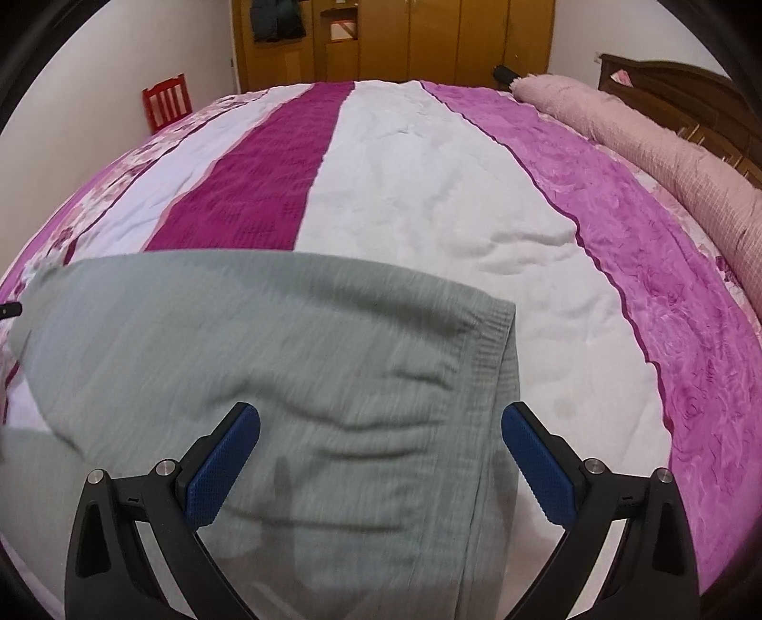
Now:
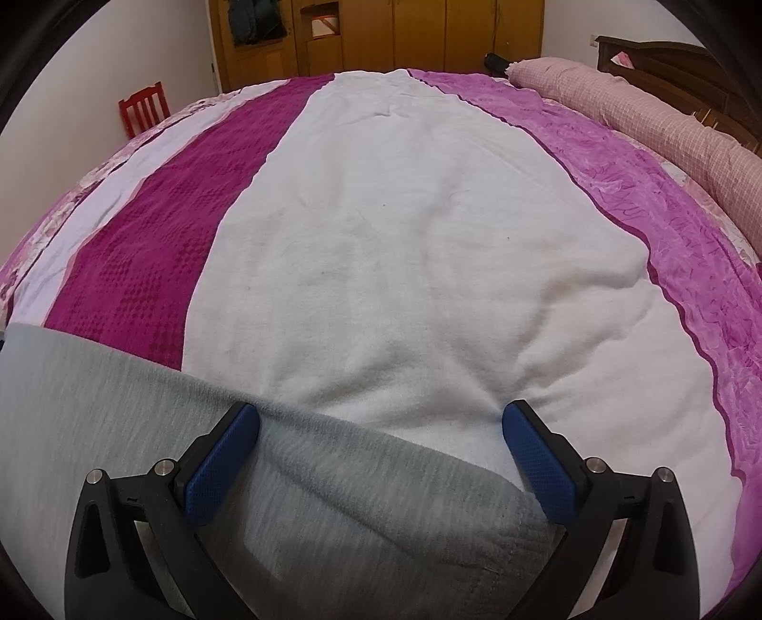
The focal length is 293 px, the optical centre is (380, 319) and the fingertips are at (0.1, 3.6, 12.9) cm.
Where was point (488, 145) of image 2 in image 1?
[479, 160]
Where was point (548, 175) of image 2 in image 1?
[517, 181]
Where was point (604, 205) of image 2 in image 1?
[554, 200]
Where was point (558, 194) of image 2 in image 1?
[520, 194]
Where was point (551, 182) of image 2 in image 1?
[517, 187]
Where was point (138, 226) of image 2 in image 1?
[228, 193]
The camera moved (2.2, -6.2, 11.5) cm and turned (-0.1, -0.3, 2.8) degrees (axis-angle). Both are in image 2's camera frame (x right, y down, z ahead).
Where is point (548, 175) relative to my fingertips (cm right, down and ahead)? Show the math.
Match in image 1: (517, 181)
Lens distortion: too large to triangulate
Estimated depth ≈ 19.8 cm
Right of the camera ≈ 14.4 cm
Down from the camera ≈ -12.4 cm
From the fingertips = (right, down, depth) − fingertips = (14.4, -12.4, 19.8) − (0.1, 3.6, 12.9) = (14.3, -16.0, 6.9) cm
Between the fingers? no
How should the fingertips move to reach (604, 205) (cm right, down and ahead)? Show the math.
Match in image 1: (554, 200)
Lens distortion: too large to triangulate
Estimated depth ≈ 17.8 cm
Right of the camera ≈ 18.8 cm
Down from the camera ≈ -9.6 cm
From the fingertips = (right, down, depth) − fingertips = (18.8, -9.6, 17.8) − (0.1, 3.6, 12.9) = (18.7, -13.2, 4.9) cm
Between the fingers? no
